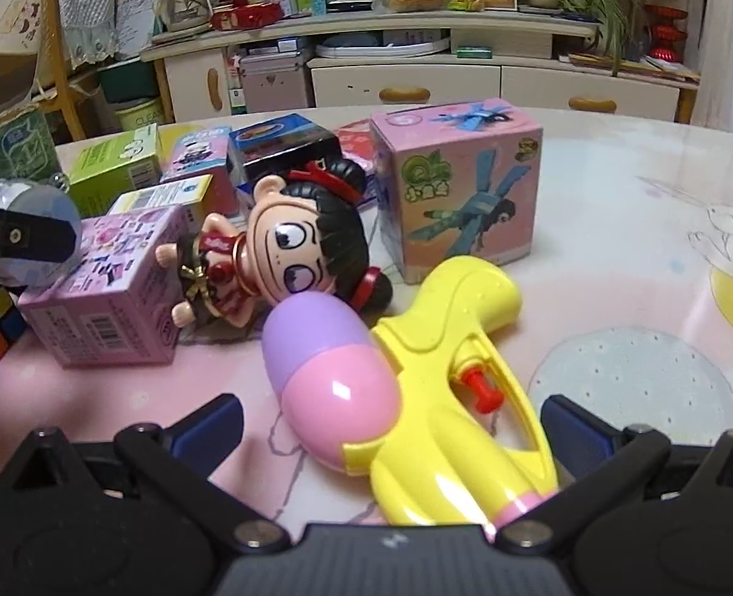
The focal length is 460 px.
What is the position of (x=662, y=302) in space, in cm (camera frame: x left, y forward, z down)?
(-13.2, 17.3, 0.2)

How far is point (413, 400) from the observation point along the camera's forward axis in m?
0.126

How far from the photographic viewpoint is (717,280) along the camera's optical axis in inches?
6.97

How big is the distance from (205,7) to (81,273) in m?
1.404

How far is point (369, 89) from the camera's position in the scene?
112.8 cm

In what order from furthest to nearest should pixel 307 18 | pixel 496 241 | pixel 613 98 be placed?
pixel 307 18 > pixel 613 98 > pixel 496 241

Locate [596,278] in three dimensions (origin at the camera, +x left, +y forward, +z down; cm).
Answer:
(-10.4, 18.9, -0.9)

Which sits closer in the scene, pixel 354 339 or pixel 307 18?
pixel 354 339

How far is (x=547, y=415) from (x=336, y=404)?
0.191ft

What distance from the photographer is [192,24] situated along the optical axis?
1.168 metres

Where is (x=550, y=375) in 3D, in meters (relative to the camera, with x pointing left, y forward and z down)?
(-0.066, 0.154, 0.028)

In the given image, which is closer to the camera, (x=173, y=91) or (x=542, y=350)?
(x=542, y=350)

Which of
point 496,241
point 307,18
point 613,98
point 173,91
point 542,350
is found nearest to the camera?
point 542,350

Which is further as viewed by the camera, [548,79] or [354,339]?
[548,79]

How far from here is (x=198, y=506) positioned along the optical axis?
0.063 meters

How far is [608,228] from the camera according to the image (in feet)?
0.711

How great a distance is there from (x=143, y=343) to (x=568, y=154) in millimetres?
288

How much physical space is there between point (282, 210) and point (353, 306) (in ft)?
0.151

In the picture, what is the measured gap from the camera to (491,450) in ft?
0.355

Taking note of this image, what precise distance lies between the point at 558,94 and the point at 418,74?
1.225 feet

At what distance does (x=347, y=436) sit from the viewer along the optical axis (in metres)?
0.118

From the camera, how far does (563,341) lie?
165 mm

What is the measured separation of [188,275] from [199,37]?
131.0 centimetres
